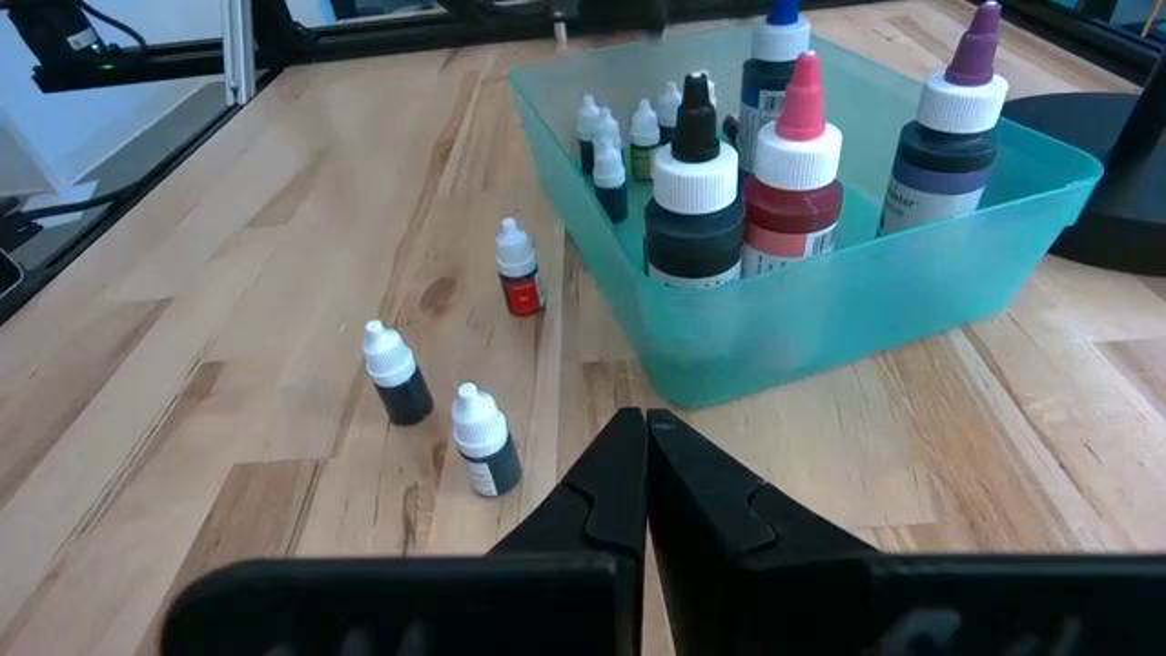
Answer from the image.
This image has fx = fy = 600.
Which side of the image would the teal bin seen at (735, 338) move toward on its way to the white cap seen at (480, 420), the left or the right?

Left.

Which horizontal direction in the frame leads the white cap seen at (480, 420) to the red bottle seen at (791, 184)?

Right.

To be placed on the red bottle, does the white cap seen at (480, 420) have to go down or up in the frame?

Up.

From this view, does the white cap seen at (480, 420) appear narrower than 30 mm? Answer yes or no.

Yes.

